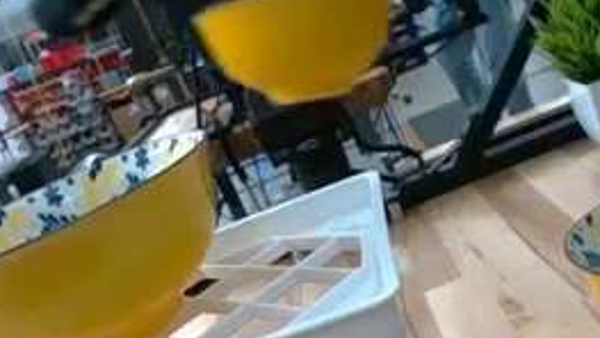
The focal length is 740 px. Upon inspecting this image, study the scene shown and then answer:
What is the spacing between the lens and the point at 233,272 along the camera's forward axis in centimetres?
30.3

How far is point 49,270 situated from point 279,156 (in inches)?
19.93

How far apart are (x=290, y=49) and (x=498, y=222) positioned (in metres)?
0.297

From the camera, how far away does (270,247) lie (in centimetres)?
31.7

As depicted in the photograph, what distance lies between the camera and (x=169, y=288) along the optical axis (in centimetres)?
26.7

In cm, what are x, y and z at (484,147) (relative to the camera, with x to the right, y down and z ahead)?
(20.1, -2.3, 79.2)

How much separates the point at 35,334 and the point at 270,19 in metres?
0.237

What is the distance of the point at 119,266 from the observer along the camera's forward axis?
25.1 cm

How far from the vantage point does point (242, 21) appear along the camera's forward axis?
17.23 inches

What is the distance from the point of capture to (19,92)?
14.207 ft

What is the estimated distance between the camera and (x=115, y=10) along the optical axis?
0.521 meters

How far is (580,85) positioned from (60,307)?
57.8cm

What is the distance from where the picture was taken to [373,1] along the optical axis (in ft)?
1.447

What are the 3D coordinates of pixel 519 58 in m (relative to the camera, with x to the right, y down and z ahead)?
(0.227, -0.114, 0.759)

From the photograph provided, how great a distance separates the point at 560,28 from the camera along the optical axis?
702 mm

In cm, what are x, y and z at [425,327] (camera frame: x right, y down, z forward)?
(9.0, 11.3, 51.4)

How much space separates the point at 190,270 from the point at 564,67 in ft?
1.762
